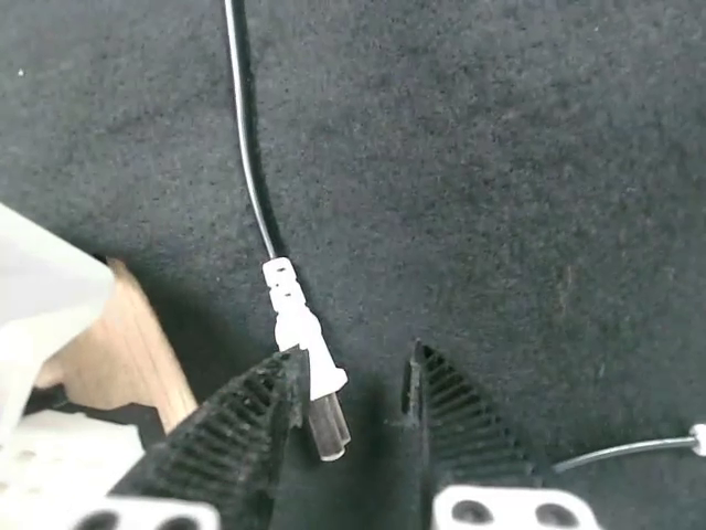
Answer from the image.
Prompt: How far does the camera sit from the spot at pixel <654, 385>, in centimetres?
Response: 14.1cm.

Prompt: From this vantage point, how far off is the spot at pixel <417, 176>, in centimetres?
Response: 13.2cm.

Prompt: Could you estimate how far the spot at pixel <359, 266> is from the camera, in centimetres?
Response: 13.7cm.

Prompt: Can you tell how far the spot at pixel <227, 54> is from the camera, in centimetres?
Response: 13.2cm.

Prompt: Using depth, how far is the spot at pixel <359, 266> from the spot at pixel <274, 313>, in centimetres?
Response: 2.8cm.

